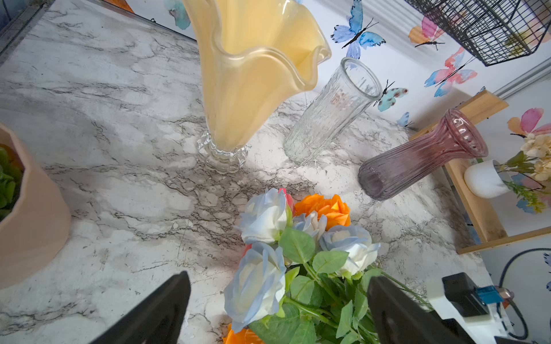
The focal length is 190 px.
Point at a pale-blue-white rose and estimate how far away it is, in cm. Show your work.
Position in the image: (255, 290)
Endpoints: (231, 281), (281, 297)
Size in pixels = √((281 - 231)² + (297 - 281)²) = 52 px
Physical size ≈ 5.1 cm
Distance from the camera = focal length · physical size / size in pixels = 190 · 5.1 / 52 = 18.6 cm
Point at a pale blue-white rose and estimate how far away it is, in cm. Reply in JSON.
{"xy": [351, 239], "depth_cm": 21.8}
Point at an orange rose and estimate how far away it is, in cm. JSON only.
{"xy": [331, 208], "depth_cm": 29.6}
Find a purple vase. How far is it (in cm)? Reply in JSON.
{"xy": [391, 171], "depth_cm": 40.9}
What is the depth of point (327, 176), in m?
0.438
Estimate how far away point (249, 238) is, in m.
0.212
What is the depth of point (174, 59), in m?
0.390
